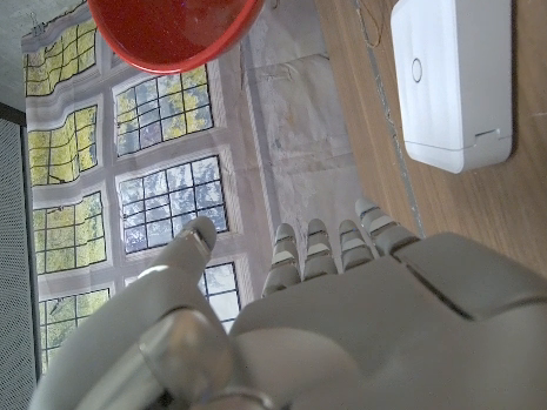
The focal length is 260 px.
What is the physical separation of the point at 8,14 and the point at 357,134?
1.31m

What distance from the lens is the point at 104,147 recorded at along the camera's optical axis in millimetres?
685

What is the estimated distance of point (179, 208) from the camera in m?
0.60

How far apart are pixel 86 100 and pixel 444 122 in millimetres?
878

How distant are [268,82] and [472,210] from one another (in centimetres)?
52.5

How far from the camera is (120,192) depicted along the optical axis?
2.134ft

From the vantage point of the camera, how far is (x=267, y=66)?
61.9cm

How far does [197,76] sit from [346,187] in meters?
0.43

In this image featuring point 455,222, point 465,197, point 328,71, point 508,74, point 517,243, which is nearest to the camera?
point 508,74

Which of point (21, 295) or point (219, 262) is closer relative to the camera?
point (219, 262)

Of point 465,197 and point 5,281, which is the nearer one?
point 465,197

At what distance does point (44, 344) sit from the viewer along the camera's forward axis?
2.156 feet

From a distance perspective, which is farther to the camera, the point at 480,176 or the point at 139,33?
the point at 139,33

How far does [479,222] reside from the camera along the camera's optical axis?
0.18 meters

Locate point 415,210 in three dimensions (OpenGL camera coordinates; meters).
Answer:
(0.156, -0.006, -0.284)

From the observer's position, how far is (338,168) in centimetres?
56.0

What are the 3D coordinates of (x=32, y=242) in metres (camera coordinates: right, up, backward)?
(-1.161, -0.168, -1.272)

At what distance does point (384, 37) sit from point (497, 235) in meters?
0.21

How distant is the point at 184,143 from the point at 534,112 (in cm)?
61.0

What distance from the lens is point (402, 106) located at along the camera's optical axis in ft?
0.62

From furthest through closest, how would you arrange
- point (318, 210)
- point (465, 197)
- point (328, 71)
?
point (328, 71) → point (318, 210) → point (465, 197)

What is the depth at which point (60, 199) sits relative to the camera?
2.392 ft

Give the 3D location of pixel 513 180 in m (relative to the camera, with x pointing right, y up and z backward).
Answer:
(0.130, 0.012, -0.141)
